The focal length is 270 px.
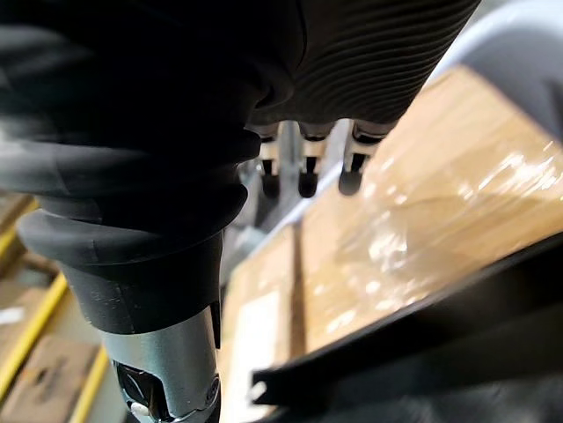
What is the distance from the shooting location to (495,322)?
95 millimetres

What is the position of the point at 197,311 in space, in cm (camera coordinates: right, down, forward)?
(-2.2, 2.5, 7.6)

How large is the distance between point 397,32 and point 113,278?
0.287ft

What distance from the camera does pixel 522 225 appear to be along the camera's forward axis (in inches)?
4.18

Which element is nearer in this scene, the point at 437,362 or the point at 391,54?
the point at 391,54

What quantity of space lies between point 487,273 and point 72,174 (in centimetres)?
11.3

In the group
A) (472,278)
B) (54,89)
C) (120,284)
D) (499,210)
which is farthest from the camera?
(499,210)

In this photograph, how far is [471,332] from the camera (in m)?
0.100

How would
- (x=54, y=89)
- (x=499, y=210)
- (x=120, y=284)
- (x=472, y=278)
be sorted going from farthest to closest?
(x=499, y=210) → (x=472, y=278) → (x=120, y=284) → (x=54, y=89)

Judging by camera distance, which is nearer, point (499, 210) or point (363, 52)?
point (363, 52)

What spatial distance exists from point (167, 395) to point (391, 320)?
83mm

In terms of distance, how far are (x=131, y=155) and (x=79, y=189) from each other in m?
0.012

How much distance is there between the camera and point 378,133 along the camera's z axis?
0.368 ft

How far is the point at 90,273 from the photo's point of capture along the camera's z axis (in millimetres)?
61

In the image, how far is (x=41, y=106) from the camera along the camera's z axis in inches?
1.70

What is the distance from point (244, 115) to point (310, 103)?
3.4cm

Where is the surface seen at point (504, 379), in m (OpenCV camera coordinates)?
(0.079, 0.054, 0.089)

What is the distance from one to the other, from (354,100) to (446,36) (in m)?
0.028

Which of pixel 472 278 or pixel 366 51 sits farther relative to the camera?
pixel 472 278

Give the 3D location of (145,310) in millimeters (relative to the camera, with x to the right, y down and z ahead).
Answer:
(-33, 23, 68)

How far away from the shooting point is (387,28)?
60 mm

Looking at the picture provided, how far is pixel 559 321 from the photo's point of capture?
0.084 m

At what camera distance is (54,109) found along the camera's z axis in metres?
0.044
